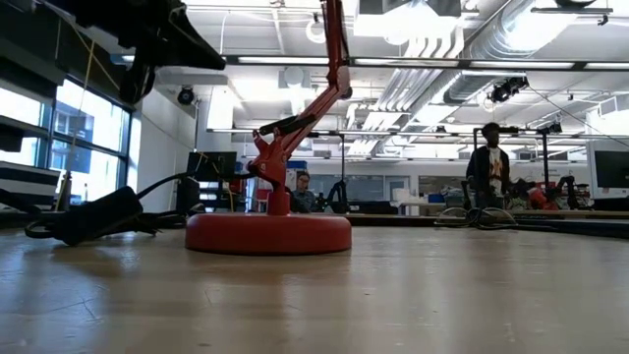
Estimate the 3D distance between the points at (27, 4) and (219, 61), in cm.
20.0
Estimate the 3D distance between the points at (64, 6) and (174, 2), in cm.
10.6
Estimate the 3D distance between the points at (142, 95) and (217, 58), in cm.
11.3
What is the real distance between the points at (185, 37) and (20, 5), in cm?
16.6
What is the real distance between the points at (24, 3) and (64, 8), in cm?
4.6
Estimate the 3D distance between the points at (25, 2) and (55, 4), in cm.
3.7
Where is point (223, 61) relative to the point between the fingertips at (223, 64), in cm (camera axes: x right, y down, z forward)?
0.1, -0.2, -0.5
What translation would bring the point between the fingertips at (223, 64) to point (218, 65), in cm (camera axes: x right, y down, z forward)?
-0.4, 0.3, -0.7
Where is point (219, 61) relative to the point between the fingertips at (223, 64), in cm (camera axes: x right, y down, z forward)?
-0.2, 0.0, -0.9
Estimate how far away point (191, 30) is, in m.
0.366
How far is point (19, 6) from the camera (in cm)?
32.8
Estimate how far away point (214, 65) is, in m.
0.374
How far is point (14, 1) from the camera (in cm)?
31.9
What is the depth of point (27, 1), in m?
0.334
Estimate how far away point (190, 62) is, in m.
0.363
